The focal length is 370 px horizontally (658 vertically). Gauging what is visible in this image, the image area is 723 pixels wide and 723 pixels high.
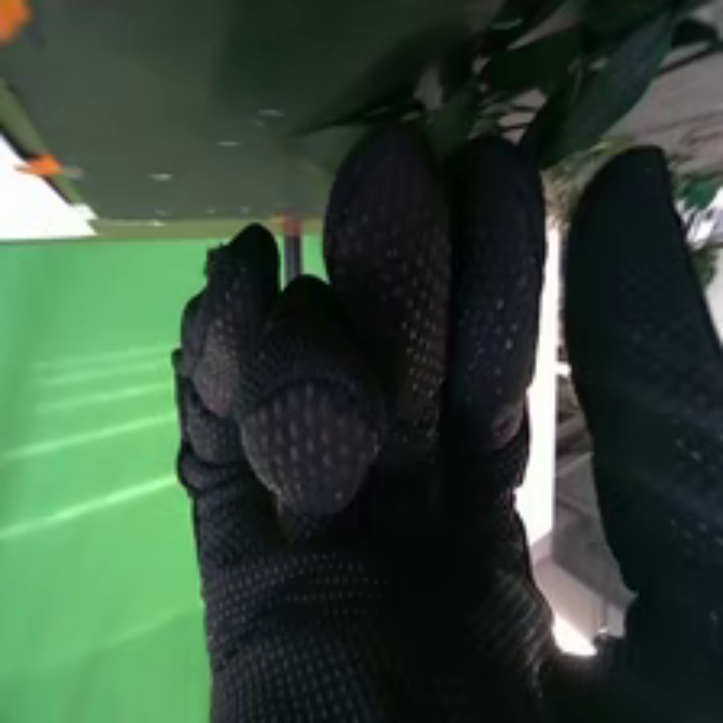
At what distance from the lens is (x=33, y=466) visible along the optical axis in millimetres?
964

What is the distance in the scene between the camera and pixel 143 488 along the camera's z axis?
1121 mm

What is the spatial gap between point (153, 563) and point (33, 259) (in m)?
0.583

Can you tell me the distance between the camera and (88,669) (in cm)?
107.3

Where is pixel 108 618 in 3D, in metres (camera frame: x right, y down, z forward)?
(-0.777, 0.440, 1.091)

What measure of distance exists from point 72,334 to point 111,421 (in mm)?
168

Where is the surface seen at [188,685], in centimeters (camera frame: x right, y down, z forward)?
(-60.1, 62.7, 123.3)

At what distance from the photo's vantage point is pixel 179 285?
1.139 metres

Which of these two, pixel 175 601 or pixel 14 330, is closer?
pixel 14 330

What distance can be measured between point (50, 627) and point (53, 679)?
0.089 meters

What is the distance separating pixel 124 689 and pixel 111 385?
0.542 m

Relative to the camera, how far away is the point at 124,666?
1124mm

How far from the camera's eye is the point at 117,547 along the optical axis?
1091 mm

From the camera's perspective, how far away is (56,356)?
974 mm

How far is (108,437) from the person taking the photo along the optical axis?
105.7 cm

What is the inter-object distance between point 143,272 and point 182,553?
0.523 m

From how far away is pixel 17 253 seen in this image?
0.920m

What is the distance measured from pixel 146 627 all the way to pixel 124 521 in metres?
0.215

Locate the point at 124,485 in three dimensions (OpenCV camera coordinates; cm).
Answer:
(-72.7, 21.5, 109.1)
